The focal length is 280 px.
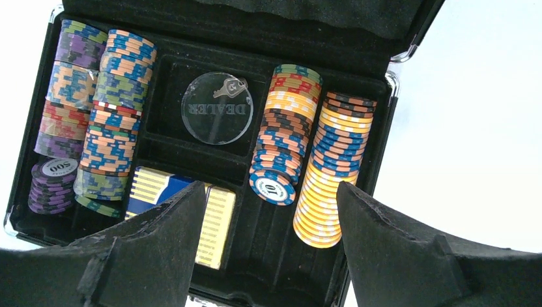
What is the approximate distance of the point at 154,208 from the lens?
102mm

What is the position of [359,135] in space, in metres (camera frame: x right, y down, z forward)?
(0.064, -0.013, 0.203)

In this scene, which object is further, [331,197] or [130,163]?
[130,163]

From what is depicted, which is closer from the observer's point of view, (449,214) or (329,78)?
(329,78)

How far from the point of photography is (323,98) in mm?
222

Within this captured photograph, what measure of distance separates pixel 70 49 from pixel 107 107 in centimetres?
5.8

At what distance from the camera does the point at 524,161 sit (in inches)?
8.90

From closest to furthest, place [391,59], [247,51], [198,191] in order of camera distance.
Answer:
[198,191], [391,59], [247,51]

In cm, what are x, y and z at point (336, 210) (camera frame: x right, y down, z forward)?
(4.8, 4.2, 20.7)

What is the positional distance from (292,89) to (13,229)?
269mm

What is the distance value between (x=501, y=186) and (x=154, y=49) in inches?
12.30

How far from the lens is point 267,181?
0.221 meters

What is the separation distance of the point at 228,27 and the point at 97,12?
11.4cm

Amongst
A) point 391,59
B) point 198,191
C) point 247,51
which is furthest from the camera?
point 247,51

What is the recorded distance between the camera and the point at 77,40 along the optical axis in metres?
0.229

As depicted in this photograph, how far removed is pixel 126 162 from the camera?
239 millimetres

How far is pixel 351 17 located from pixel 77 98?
0.227 m

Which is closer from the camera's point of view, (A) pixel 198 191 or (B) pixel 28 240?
(A) pixel 198 191

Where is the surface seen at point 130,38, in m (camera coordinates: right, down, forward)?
(-0.112, -0.091, 0.224)

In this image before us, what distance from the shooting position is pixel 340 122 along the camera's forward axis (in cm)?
20.3

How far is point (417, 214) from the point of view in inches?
9.36

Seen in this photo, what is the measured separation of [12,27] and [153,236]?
1.131 ft

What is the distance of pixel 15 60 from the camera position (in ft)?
0.947
